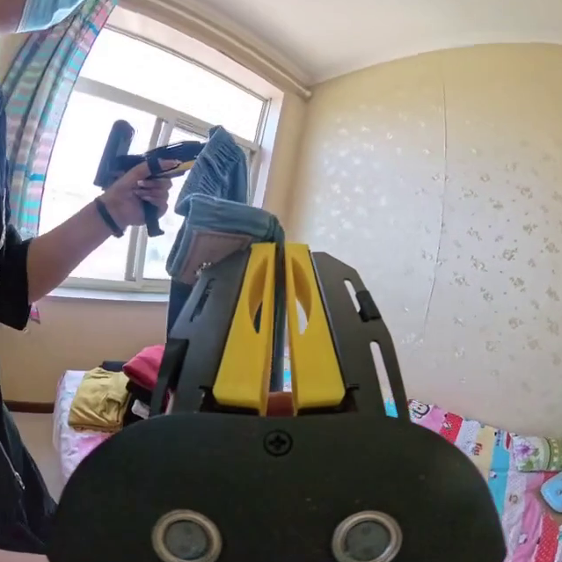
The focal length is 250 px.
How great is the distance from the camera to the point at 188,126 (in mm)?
1494

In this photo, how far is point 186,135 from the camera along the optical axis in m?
1.522

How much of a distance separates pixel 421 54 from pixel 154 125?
6.539 feet

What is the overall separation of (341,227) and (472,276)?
922mm

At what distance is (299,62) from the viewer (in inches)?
61.27

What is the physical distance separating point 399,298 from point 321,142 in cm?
134.4

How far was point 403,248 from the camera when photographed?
53.45 inches

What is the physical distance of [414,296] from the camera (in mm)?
1315

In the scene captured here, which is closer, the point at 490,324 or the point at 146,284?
the point at 490,324

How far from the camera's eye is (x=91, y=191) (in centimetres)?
121.4

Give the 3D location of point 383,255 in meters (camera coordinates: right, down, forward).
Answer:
(0.643, -0.149, 1.452)

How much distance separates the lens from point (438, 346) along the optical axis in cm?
120.1

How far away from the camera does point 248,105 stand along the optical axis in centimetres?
178.8

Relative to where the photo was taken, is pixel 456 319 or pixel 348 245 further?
pixel 348 245

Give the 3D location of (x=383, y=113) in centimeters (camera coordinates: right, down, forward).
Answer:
(73.0, -114.8, 136.8)

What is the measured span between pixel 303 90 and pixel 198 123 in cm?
101.0

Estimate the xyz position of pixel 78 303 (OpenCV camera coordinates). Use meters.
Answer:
(-1.217, 0.171, 1.192)

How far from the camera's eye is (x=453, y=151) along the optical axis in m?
1.081

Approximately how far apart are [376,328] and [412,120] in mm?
1748

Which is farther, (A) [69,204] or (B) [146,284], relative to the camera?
(B) [146,284]

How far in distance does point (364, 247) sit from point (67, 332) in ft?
6.493
